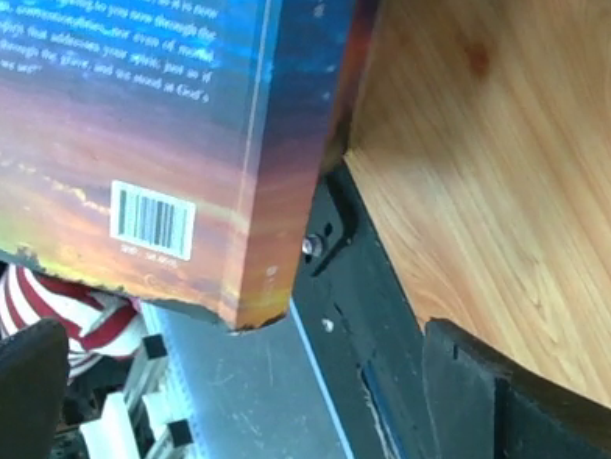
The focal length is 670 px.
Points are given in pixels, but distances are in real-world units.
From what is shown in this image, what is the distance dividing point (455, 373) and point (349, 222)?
0.851 feet

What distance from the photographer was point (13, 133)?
0.222m

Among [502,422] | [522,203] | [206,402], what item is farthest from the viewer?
[206,402]

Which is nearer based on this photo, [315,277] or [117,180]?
[117,180]

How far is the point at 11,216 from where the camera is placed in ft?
0.789

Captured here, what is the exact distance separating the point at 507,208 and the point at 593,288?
0.157 feet

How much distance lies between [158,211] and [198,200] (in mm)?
16

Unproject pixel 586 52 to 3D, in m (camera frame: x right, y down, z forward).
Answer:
(0.094, -0.059, 0.230)

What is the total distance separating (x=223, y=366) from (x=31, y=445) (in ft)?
1.686

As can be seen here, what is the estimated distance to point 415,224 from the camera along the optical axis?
33.0cm

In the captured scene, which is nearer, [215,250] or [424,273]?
[215,250]

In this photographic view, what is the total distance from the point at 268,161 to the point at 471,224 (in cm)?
12.5

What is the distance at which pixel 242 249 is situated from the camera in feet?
0.724

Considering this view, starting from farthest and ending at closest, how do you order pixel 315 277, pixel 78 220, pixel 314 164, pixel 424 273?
pixel 315 277 → pixel 424 273 → pixel 78 220 → pixel 314 164

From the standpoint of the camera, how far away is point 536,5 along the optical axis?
24.5cm

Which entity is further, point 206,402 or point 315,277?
point 206,402

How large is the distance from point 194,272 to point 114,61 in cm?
7.5

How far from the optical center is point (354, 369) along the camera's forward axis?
0.402 metres

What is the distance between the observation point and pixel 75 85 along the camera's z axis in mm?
207

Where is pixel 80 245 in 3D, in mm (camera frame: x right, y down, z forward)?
(-82, 6, 239)

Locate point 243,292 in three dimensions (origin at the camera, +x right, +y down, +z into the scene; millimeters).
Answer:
(-22, 22, 231)

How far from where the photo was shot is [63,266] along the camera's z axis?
0.804 ft

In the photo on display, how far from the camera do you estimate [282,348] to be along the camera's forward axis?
496 millimetres
